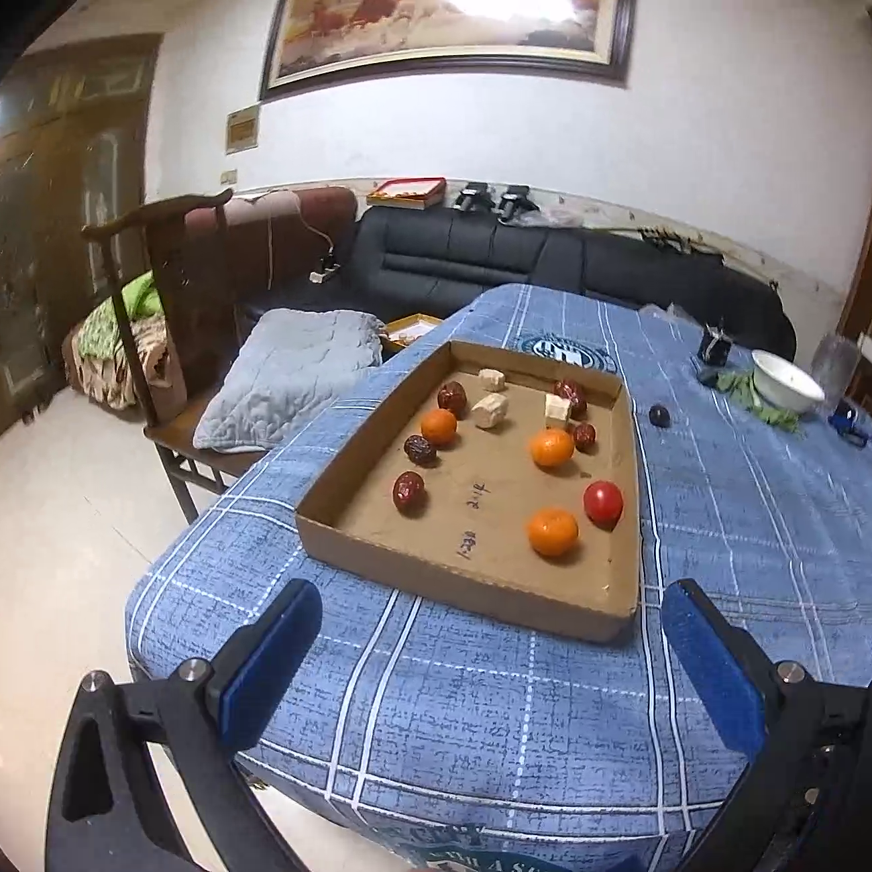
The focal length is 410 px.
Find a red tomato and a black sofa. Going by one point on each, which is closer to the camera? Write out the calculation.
Red tomato: pixel (602, 502), depth ≈ 28.6 cm
Black sofa: pixel (564, 269), depth ≈ 133.8 cm
Comparison: 28.6 < 133.8
Closer: red tomato
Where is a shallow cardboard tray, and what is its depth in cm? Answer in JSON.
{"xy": [457, 584], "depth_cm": 21.1}
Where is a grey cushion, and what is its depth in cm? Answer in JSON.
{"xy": [289, 376], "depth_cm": 72.7}
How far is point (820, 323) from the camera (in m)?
1.28
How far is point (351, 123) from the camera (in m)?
1.37
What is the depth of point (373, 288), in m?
1.48
